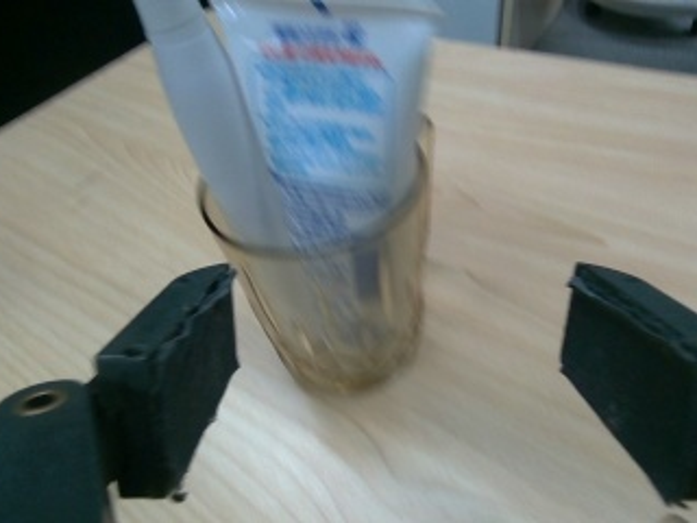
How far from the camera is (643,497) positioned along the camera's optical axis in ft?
0.552

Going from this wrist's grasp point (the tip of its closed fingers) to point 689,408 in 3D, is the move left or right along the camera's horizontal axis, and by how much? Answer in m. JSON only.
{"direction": "right", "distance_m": 0.037}

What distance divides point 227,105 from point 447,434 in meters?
0.150

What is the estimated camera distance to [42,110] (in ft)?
1.457

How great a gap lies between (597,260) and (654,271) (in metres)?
0.026

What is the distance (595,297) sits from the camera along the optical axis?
8.3cm

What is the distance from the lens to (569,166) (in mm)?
290

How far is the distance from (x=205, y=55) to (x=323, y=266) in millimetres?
74

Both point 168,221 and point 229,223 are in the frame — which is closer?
point 229,223

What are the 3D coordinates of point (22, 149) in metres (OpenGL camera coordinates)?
(-0.274, 0.095, -0.402)

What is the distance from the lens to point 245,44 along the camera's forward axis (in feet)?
0.464

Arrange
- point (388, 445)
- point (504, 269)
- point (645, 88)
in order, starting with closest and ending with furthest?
point (388, 445) → point (504, 269) → point (645, 88)

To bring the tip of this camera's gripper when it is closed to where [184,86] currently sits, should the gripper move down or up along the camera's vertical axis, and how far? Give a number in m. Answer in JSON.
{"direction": "up", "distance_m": 0.057}

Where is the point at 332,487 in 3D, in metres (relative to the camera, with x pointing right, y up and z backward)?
(-0.006, -0.090, -0.188)

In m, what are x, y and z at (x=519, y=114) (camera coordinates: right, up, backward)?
(0.121, 0.104, -0.332)

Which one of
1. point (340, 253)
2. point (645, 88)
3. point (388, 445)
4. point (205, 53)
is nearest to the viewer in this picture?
point (205, 53)

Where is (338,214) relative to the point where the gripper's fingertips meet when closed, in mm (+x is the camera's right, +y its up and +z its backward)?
(-14, 22, -45)

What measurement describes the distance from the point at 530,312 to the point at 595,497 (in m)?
0.083

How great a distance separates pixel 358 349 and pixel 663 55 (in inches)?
61.89

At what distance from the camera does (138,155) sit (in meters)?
0.368

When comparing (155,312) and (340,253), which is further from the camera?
(340,253)

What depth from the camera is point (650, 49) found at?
1358 mm

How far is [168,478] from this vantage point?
6.8 centimetres

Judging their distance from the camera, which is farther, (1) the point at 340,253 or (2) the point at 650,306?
(1) the point at 340,253

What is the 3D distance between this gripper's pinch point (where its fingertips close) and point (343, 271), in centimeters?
5.4

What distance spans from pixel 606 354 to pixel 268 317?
13.3cm

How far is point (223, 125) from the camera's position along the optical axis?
0.471 feet
